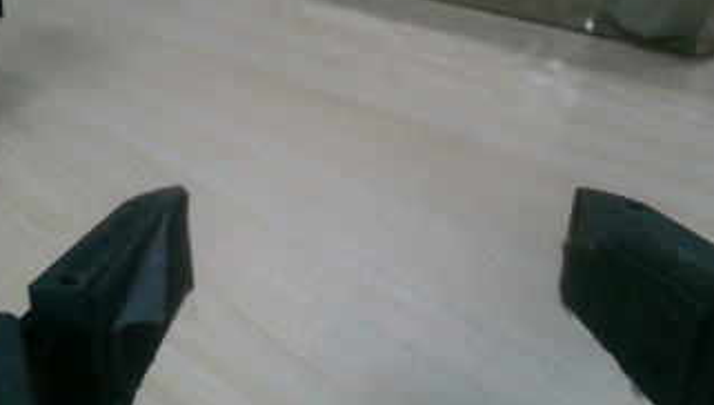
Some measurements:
The distance from the camera to the point at column 219, row 74 comes out to 28 cm.
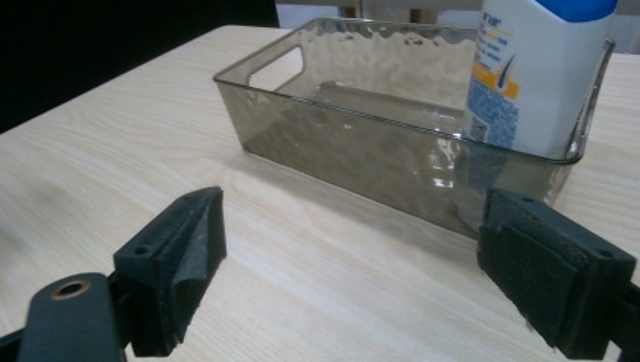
The distance from the camera to the point at column 330, row 308 comes out to 20 cm.
